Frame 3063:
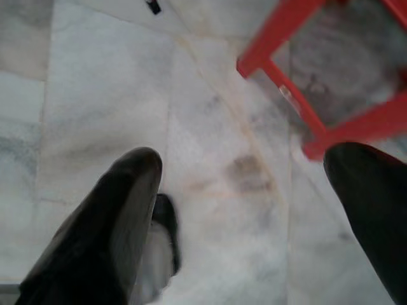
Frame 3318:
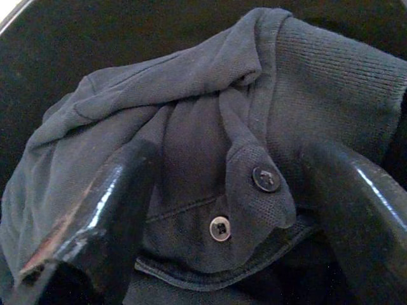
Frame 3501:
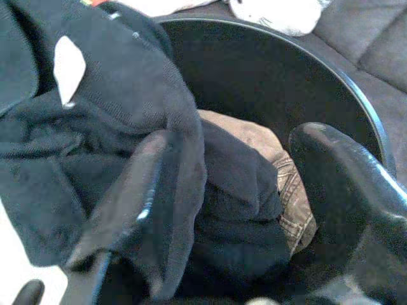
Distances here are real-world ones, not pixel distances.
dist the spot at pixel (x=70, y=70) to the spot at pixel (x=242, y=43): 22 centimetres.
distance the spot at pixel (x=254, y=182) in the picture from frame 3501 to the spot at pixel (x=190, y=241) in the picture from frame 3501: 10 centimetres.
